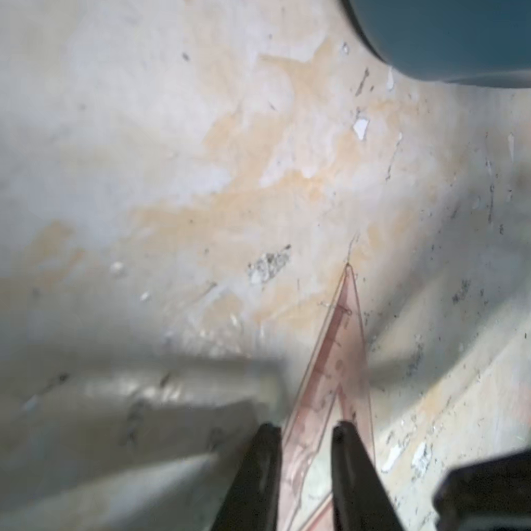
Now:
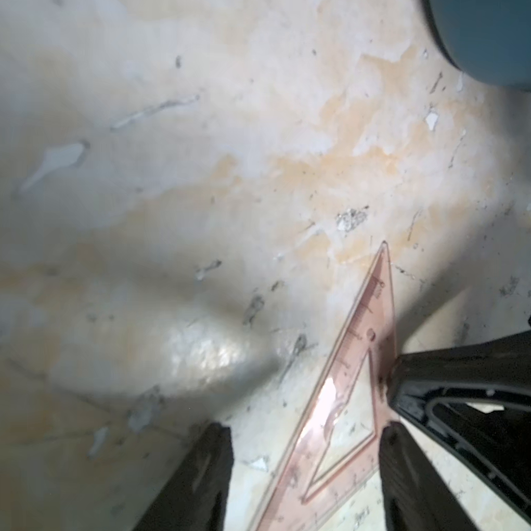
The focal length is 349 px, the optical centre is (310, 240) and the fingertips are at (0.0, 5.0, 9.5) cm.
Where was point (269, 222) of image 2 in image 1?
[143, 299]
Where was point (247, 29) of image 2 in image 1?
[63, 30]
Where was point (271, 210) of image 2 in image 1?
[145, 283]
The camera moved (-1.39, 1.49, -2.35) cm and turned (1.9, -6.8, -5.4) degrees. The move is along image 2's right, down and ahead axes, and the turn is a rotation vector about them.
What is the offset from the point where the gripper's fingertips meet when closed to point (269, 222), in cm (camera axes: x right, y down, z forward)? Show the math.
Same point in image 1: (143, 299)
Lens distortion: small
Corrected for the turn = (143, 299) rotated by (-1.9, 6.8, 5.4) degrees = (186, 294)
Disparity in x = 186 - 269 = -83 px
Pixels from centre = 186 - 310 = -124 px
Depth = (focal length · move right - pixels from centre · move ahead) / disparity = (349 · (-1.39) - (-124) · (-2.35)) / (-83) = (-485.11 - 291.4) / (-83) = -776.51 / (-83) = 9.4 cm
Right of the camera = (x - centre x) · depth / focal length = (269 - 310) · 9.4 / 349 = -1.1 cm
Down from the camera = (y - centre y) · depth / focal length = (222 - 240) · 9.4 / 349 = -0.5 cm
From the fingertips = (right, down, depth) - fingertips = (-1.1, -0.5, 9.4) - (0.0, 5.0, 9.5) = (-1.1, -5.5, -0.1) cm
Is that point where the fingertips would close? no
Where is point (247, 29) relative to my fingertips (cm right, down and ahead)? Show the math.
Same point in image 1: (63, 30)
Lens distortion: small
Corrected for the turn = (63, 30) rotated by (-1.9, 6.8, 5.4) degrees = (142, 41)
Disparity in x = 142 - 247 = -105 px
Pixels from centre = 142 - 310 = -168 px
Depth = (focal length · move right - pixels from centre · move ahead) / disparity = (349 · (-1.39) - (-168) · (-2.35)) / (-105) = (-485.11 - 394.8) / (-105) = -879.91 / (-105) = 8.4 cm
Right of the camera ≈ -1.5 cm
Down from the camera ≈ -4.8 cm
From the fingertips = (right, down, depth) - fingertips = (-1.5, -4.8, 8.4) - (0.0, 5.0, 9.5) = (-1.5, -9.8, -1.1) cm
Is that point where the fingertips would close? no
